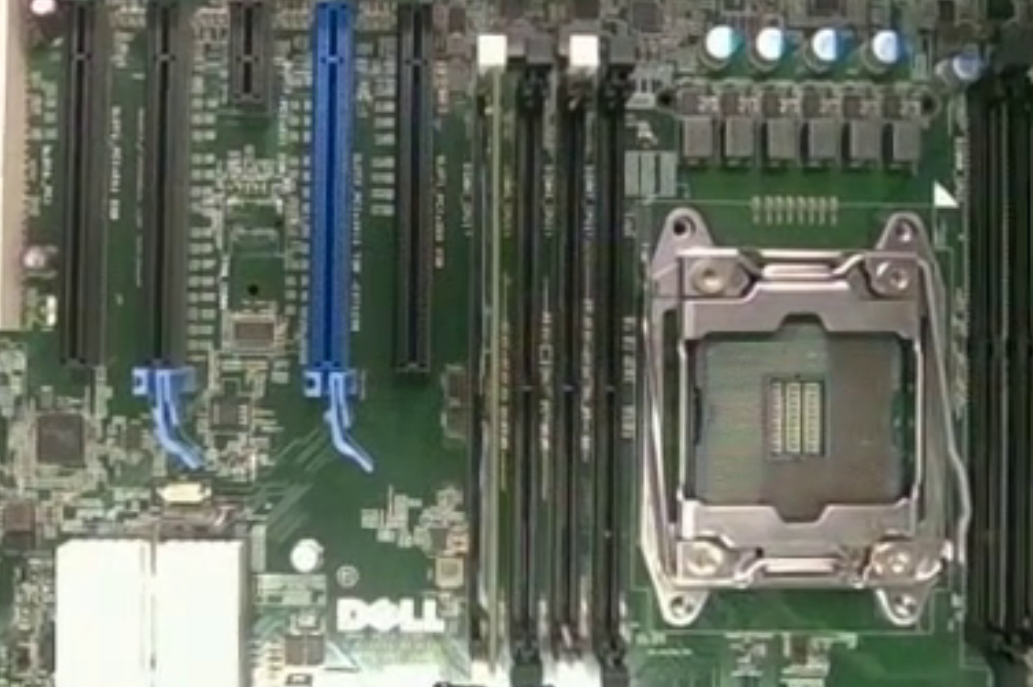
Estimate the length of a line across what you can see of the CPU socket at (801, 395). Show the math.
True size ~ 8.3 cm
Edge pixels: (801, 250), (801, 587)
Size in pixels = 587 - 250 = 337 px
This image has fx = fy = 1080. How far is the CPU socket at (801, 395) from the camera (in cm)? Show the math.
Distance = focal length * true size / size in pixels = 1080 * 8.3 / 337 = 26.6 cm
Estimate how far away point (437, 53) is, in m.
0.272
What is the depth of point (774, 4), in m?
0.273
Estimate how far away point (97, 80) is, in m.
0.266
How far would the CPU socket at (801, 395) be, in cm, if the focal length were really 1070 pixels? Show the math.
Distance = focal length * true size / size in pixels = 1070 * 8.3 / 337 = 26.4 cm
